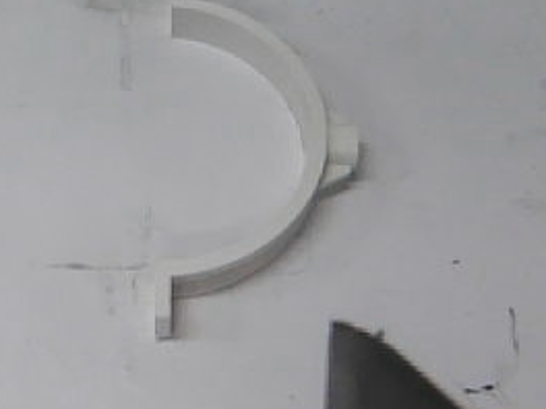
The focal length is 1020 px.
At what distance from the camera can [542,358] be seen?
14.46 inches

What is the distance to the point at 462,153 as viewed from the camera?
402 mm

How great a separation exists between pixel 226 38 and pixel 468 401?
0.163 m

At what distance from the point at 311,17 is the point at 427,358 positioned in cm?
14.8

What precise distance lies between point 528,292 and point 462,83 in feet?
0.291

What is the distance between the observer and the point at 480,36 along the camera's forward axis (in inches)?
16.89

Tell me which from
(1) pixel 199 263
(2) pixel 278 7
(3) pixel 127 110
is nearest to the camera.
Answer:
(1) pixel 199 263

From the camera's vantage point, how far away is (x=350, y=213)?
0.386m

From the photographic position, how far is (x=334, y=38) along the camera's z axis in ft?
1.386

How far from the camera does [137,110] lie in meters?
0.397

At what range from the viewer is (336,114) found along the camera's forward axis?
0.396 m

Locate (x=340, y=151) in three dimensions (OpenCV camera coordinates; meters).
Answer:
(0.025, -0.020, 0.386)

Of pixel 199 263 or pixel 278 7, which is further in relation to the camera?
pixel 278 7

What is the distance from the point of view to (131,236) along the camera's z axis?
1.222 ft

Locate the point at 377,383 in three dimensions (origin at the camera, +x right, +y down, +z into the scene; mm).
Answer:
(10, 18, 104)

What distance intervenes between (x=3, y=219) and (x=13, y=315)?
38 mm

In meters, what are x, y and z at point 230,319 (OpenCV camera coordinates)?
(-0.015, 0.040, 0.361)

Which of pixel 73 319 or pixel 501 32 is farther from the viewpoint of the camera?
pixel 501 32

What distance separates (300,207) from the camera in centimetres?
36.4

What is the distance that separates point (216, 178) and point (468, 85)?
0.356 feet

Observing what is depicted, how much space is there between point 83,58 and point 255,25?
0.071m

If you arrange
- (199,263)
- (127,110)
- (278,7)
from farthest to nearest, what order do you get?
(278,7), (127,110), (199,263)

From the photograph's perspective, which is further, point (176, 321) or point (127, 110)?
point (127, 110)
